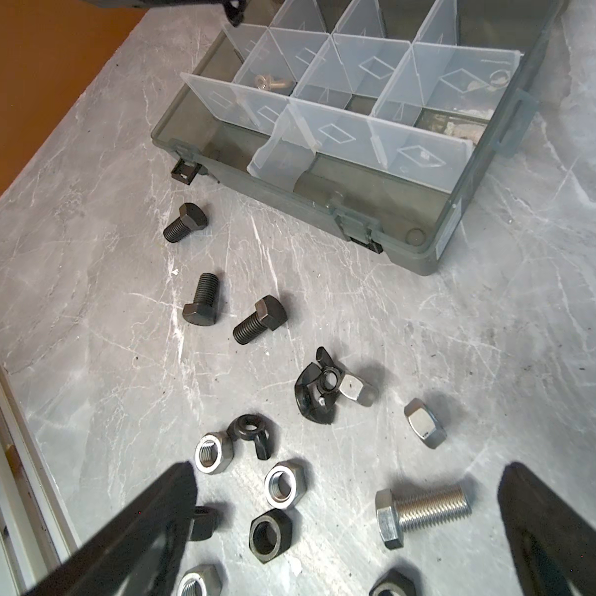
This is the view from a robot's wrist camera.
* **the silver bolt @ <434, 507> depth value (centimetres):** 18.0
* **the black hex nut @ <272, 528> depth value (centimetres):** 21.8
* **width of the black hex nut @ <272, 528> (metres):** 0.029
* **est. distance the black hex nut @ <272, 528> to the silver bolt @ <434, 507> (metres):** 0.109
